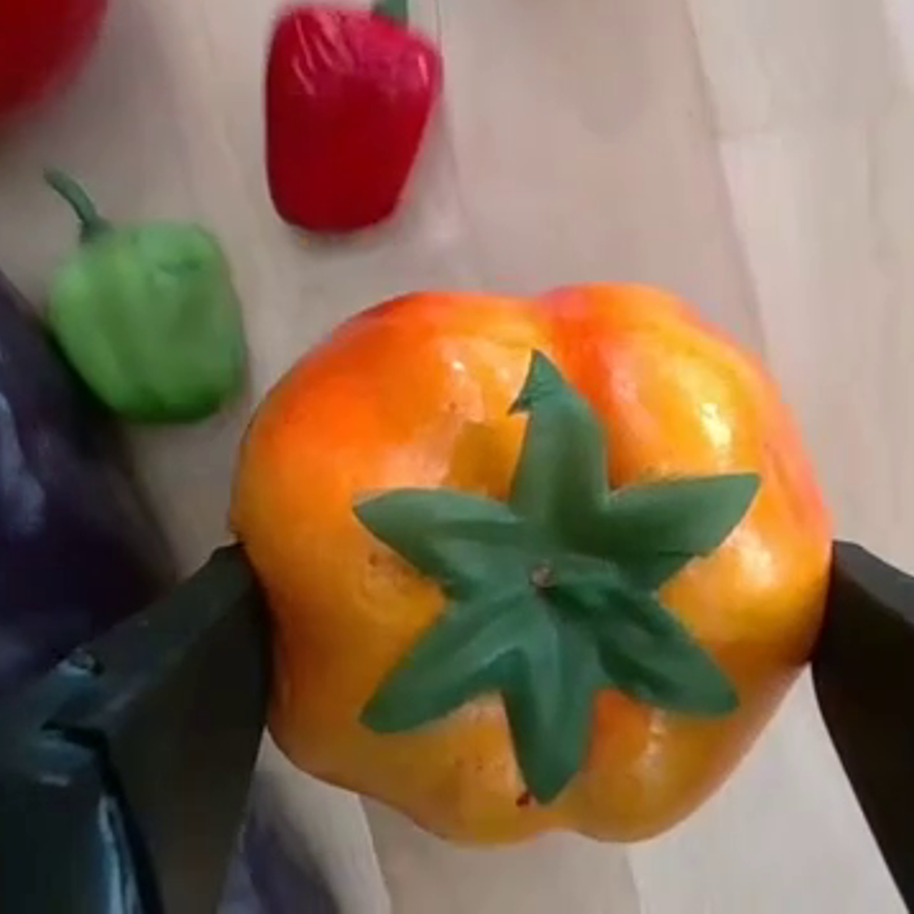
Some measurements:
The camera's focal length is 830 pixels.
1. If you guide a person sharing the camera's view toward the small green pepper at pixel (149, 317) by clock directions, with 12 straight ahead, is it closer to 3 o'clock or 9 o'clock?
9 o'clock
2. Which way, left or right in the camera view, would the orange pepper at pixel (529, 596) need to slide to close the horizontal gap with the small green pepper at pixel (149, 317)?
left
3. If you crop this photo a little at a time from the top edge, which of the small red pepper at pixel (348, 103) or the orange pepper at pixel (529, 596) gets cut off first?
the small red pepper
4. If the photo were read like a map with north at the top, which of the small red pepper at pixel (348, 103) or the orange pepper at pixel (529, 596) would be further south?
the orange pepper
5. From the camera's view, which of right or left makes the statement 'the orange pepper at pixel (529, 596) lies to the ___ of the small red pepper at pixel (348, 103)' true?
right
